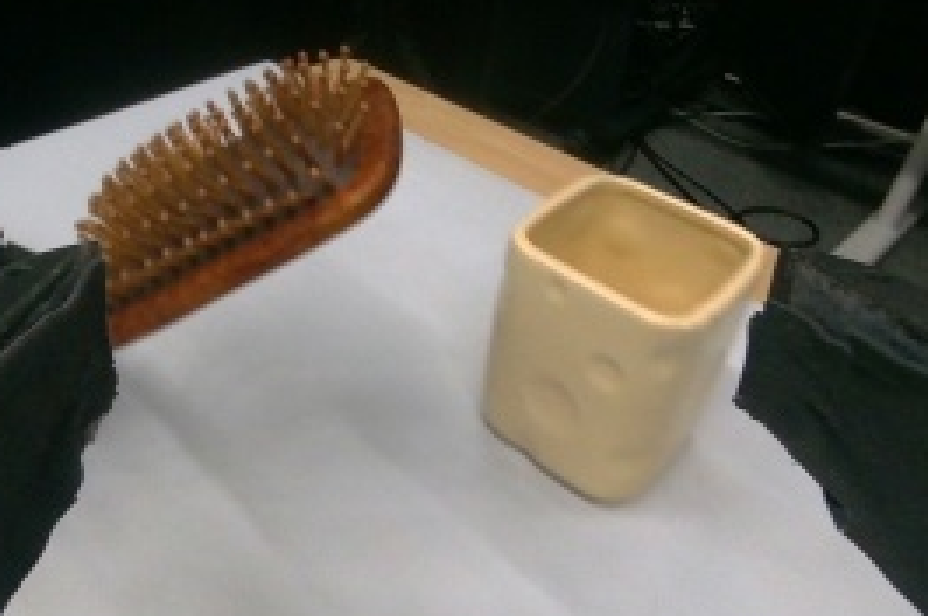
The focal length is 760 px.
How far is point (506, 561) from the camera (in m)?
0.310
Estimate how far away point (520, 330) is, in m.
0.312
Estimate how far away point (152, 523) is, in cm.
32.1
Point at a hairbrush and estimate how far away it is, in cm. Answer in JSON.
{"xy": [243, 197], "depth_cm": 24.2}
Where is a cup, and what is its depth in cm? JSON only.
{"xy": [618, 337], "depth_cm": 27.8}
